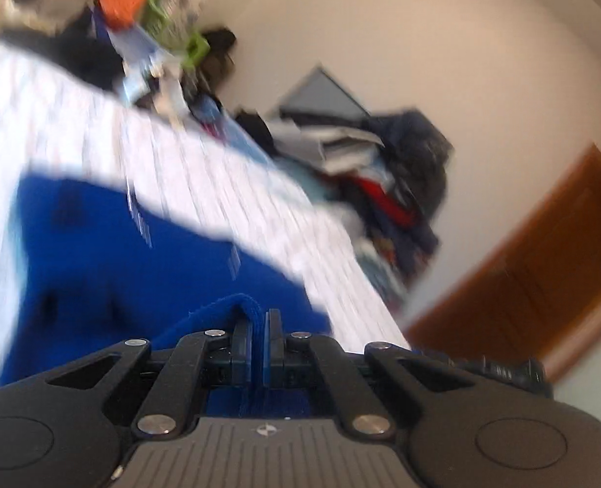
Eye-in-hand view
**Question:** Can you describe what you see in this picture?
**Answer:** My dark gripper is pinching a blue cloth on what looks like a bed with a white striped cover, with piles of clothes and other items behind it, a plain wall, and a brown wooden panel or door at the right.

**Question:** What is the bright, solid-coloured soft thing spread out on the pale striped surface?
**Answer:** It is a piece of blue fabric, probably a garment.

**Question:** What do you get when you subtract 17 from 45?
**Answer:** 28

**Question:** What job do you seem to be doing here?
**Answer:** Handling or folding laundry.

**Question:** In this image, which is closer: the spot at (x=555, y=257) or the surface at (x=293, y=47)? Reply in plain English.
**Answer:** That's the spot at (x=555, y=257).

